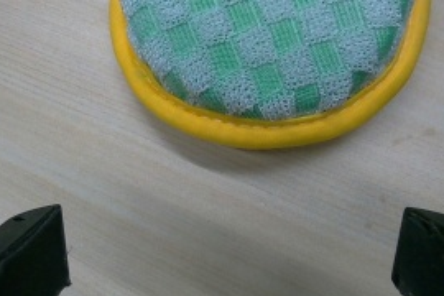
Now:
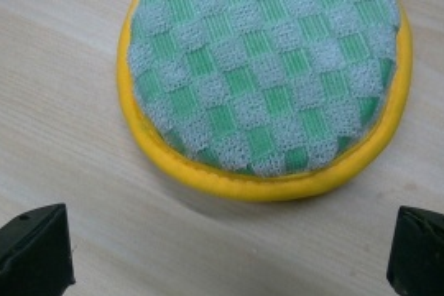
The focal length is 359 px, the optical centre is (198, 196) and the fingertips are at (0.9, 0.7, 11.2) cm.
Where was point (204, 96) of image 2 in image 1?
[205, 33]
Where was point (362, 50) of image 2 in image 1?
out of view
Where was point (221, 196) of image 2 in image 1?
[225, 144]
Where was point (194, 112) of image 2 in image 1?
[195, 50]
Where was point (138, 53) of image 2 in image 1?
out of view
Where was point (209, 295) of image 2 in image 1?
[215, 252]
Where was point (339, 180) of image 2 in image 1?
[353, 123]
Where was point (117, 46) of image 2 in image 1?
out of view
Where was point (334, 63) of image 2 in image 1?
out of view
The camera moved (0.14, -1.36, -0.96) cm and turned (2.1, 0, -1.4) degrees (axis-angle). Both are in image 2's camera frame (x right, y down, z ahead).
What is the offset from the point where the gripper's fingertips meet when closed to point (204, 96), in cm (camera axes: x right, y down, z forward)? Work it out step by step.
In image 1: (205, 33)
Lens distortion: small
With the camera's turn undone = (205, 33) rotated by (-2.1, 0, 1.4) degrees = (209, 49)
Disparity in y = 49 − 96 = -47 px
Pixels from centre = 49 − 196 = -147 px
Depth = (focal length × move down − pixels from centre × move ahead) ÷ disparity = (359 × (-1.36) − (-147) × (-0.96)) ÷ (-47) = (-488.24 − 141.12) ÷ (-47) = -629.36 ÷ (-47) = 13.4 cm
Right of the camera = (x − centre x) × depth ÷ focal length = (204 − 198) × 13.4 ÷ 359 = 0.2 cm
Down from the camera = (y − centre y) × depth ÷ focal length = (96 − 196) × 13.4 ÷ 359 = -3.7 cm
Offset = (right, down, depth) − fingertips = (0.2, -3.7, 13.4) − (0.9, 0.7, 11.2) = (-0.7, -4.4, 2.2) cm
Would closing now pinch that exact spot? no
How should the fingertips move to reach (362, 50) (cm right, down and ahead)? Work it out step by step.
In image 1: out of view, so can't triangulate
Depth ≈ 12.7 cm
Right of the camera = (x − centre x) × depth ÷ focal length = (362 − 198) × 12.7 ÷ 359 = 5.8 cm
Down from the camera = (y − centre y) × depth ÷ focal length = (50 − 196) × 12.7 ÷ 359 = -5.2 cm
Offset = (right, down, depth) − fingertips = (5.8, -5.2, 12.7) − (0.9, 0.7, 11.2) = (4.9, -5.9, 1.5) cm
Would closing now pinch that exact spot? no
